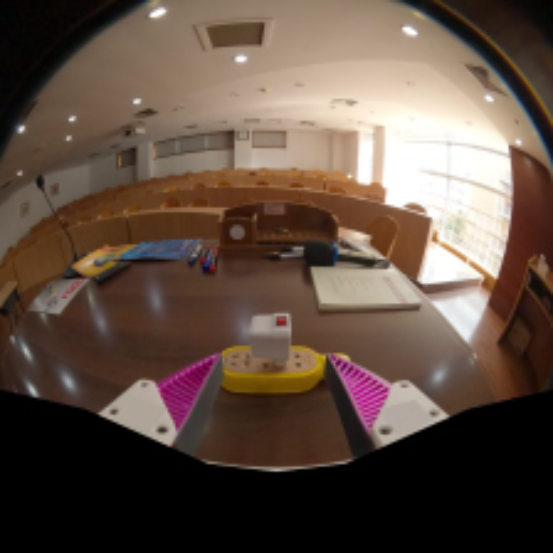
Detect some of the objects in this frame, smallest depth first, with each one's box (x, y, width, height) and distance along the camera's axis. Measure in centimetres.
- white notebook: [311, 267, 111, 44], 48.6 cm
- wooden desk organizer: [220, 202, 118, 47], 69.6 cm
- blue magazine: [118, 239, 80, 23], 72.3 cm
- wooden chair: [365, 215, 35, 44], 191.7 cm
- wooden chair: [160, 198, 20, 12], 326.6 cm
- wooden chair: [365, 183, 20, 19], 345.2 cm

